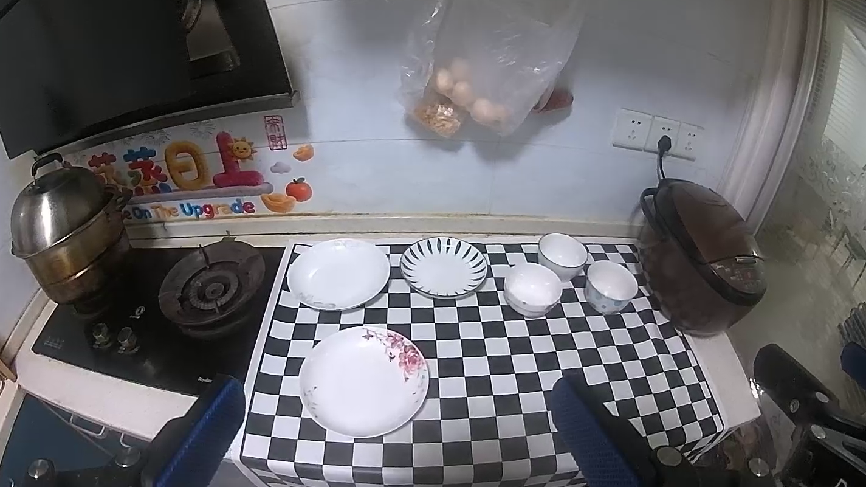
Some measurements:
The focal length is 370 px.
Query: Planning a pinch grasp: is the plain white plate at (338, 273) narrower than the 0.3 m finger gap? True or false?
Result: true
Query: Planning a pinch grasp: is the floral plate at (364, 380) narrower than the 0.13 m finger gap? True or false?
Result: false
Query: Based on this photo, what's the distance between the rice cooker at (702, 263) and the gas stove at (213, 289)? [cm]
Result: Around 101.1 cm.
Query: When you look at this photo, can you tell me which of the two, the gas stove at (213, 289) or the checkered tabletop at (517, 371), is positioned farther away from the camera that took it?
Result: It would be the gas stove.
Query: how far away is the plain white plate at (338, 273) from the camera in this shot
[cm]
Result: Roughly 79.7 cm.
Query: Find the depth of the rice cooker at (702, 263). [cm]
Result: That's 56.6 cm.
